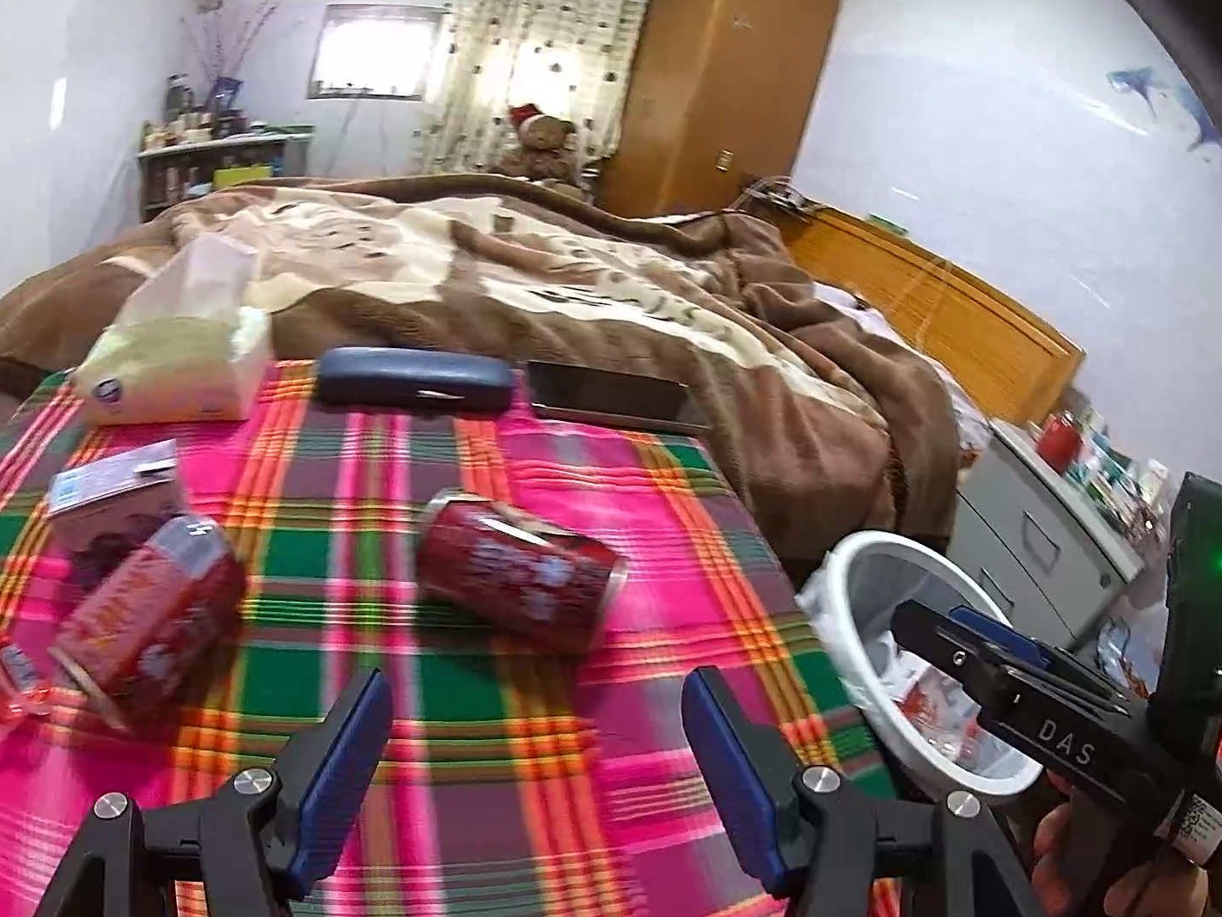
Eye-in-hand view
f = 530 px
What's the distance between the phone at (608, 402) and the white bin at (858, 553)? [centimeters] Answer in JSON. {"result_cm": 22.9}
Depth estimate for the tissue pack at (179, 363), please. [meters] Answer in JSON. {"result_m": 0.274}
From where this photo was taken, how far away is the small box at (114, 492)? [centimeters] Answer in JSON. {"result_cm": 17.7}
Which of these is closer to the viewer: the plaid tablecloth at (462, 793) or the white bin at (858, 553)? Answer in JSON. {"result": "plaid tablecloth"}
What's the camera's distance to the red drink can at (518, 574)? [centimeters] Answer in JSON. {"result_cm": 20.9}
